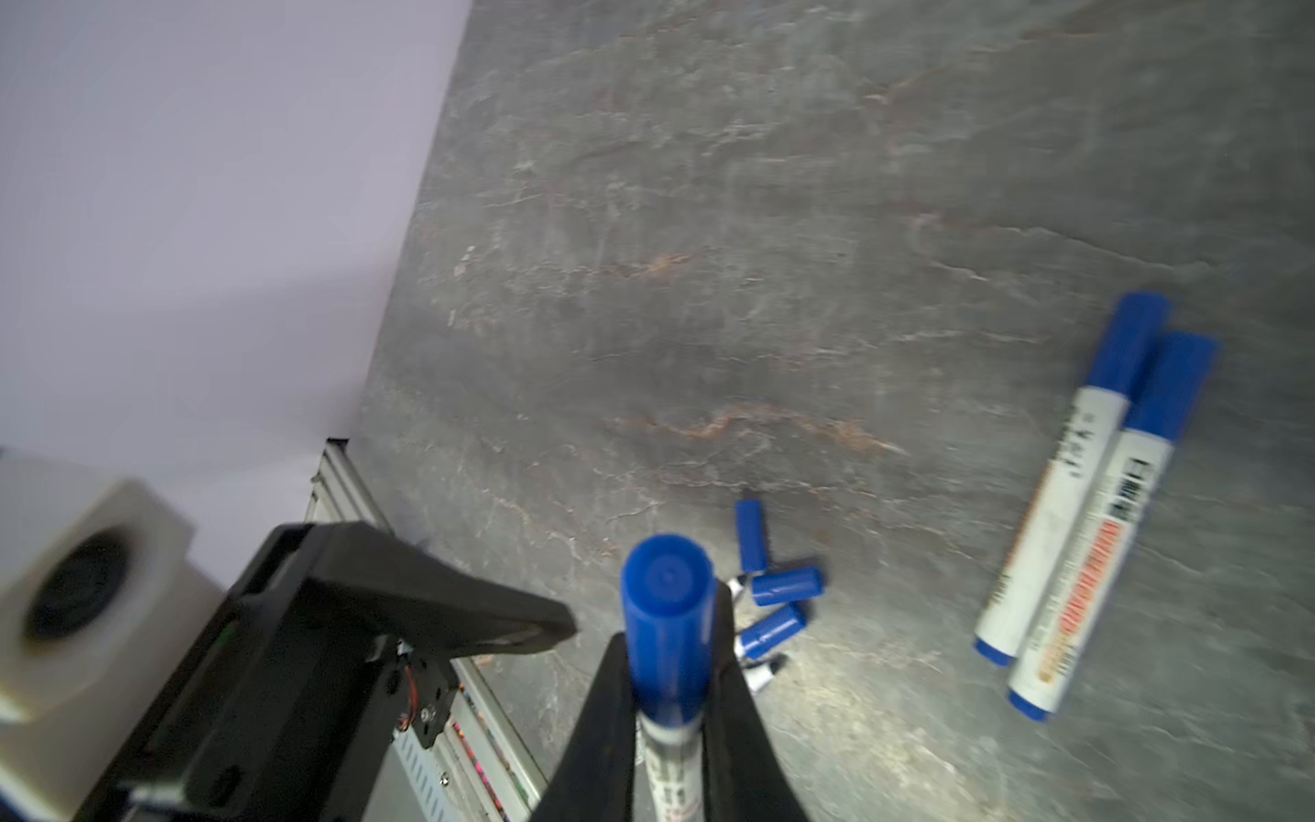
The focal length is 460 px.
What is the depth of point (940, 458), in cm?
20.3
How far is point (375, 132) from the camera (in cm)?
53.3
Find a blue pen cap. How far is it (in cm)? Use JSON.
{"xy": [668, 583], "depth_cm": 6.2}
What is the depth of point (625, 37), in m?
0.361
